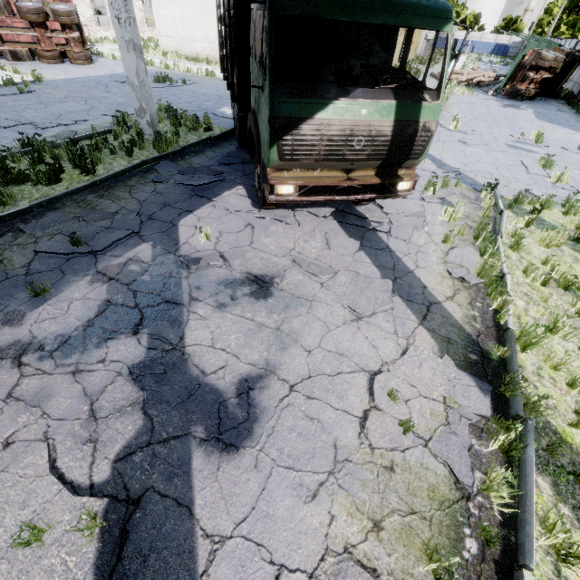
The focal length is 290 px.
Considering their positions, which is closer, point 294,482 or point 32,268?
point 294,482

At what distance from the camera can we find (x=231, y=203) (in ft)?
22.4

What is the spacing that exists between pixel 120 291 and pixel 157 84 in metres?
16.7

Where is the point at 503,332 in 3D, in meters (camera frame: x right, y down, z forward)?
(3.33, 0.66, 4.52)

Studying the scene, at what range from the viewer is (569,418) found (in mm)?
3580

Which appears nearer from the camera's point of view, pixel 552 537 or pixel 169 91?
pixel 552 537

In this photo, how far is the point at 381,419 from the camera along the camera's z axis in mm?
3352

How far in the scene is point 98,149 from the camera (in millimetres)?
8297

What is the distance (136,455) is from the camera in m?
2.94

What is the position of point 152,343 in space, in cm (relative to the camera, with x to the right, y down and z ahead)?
(-185, 73, 391)

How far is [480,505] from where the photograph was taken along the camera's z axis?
2.85 metres

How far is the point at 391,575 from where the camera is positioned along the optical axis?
244cm

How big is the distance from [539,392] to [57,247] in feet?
25.6

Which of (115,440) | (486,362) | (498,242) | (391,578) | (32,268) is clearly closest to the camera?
(391,578)

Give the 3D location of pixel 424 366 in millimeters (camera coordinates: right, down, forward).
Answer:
(1816, 1034, 3914)

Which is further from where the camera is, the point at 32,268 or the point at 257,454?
the point at 32,268

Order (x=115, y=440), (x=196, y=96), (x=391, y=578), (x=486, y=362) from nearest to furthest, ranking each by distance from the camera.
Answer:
1. (x=391, y=578)
2. (x=115, y=440)
3. (x=486, y=362)
4. (x=196, y=96)

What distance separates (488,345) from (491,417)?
3.97 feet

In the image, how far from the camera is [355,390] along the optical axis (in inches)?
143

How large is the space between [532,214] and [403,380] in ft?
23.0

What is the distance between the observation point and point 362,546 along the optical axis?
2557mm

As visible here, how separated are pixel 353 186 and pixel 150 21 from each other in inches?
1743

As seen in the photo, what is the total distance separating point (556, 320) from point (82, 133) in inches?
526
